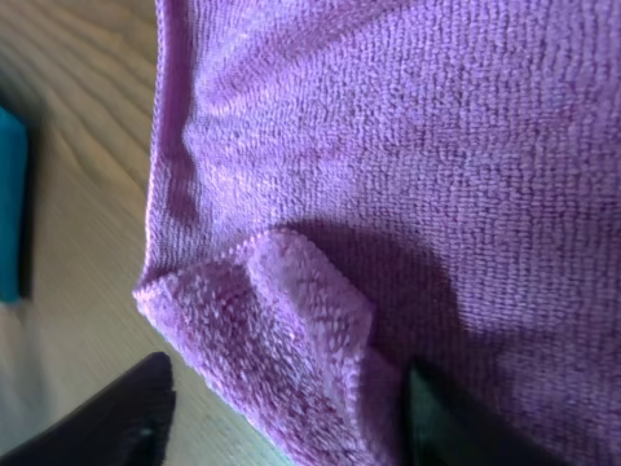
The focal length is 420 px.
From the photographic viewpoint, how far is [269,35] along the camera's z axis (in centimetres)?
12.2

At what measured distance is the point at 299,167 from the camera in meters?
0.12

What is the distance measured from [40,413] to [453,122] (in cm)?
30.9

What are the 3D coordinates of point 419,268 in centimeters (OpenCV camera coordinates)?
(2.6, 0.8, 10.1)

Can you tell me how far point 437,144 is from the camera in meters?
0.10

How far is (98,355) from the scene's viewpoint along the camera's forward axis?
0.21 metres

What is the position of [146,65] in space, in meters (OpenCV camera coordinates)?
(-0.067, -0.069, 0.168)

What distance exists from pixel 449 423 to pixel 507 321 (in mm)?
32

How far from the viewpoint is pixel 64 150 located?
0.713ft

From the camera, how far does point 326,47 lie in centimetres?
11.3

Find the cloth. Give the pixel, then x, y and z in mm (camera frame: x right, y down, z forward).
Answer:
[302, 322], at (-2, 22, 104)

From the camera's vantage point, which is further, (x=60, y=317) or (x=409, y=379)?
(x=60, y=317)

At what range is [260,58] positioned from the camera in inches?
4.93

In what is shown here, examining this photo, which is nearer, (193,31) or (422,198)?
(422,198)

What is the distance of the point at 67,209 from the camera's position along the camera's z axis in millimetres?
219

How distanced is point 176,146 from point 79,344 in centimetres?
14.5

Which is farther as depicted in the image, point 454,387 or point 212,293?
point 212,293

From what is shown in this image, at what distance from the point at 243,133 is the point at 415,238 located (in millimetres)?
64
